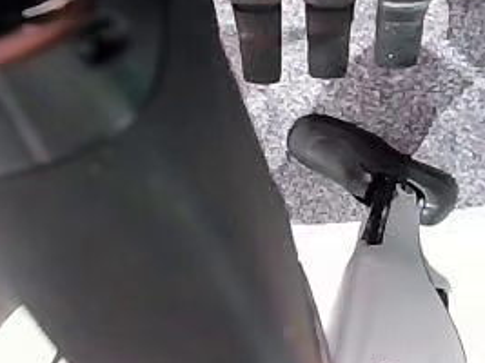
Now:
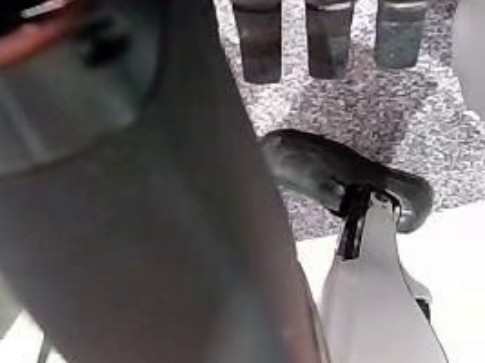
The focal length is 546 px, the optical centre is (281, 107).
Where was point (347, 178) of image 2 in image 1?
[375, 167]
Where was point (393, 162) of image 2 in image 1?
[421, 156]
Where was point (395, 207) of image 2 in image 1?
[419, 200]
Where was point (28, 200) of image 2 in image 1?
on the gripper
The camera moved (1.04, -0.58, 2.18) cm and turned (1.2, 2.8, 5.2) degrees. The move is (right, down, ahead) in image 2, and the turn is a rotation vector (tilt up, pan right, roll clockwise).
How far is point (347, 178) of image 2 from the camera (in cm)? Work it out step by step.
Same point in image 1: (375, 167)
Lens distortion: small
Corrected for the turn = (375, 167) rotated by (-1.2, -2.8, -5.2) degrees = (353, 171)
Disparity in y = 171 - 178 = -7 px, too small to triangulate
Depth by eye: about 61.2 cm
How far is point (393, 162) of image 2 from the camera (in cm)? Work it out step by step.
Same point in image 1: (421, 156)
Lens distortion: small
Corrected for the turn = (421, 156) rotated by (-1.2, -2.8, -5.2) degrees = (397, 155)
Disparity in y = 155 - 162 = -7 px, too small to triangulate
Depth by eye: about 64.4 cm
